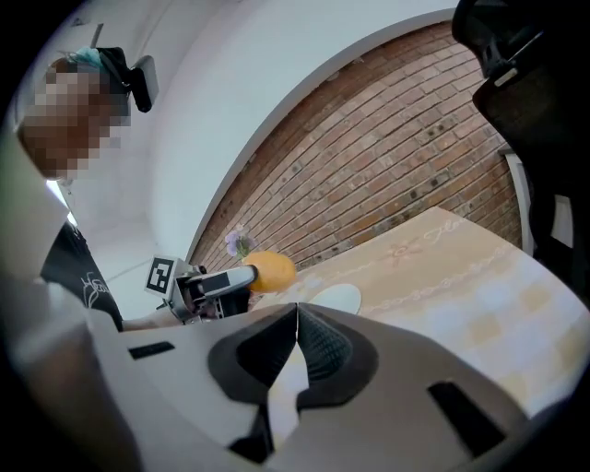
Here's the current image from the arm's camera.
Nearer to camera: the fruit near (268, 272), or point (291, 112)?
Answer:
the fruit near (268, 272)
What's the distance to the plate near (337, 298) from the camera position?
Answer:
11.9 inches
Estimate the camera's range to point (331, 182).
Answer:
24.9 inches
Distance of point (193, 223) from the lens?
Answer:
44.4 inches
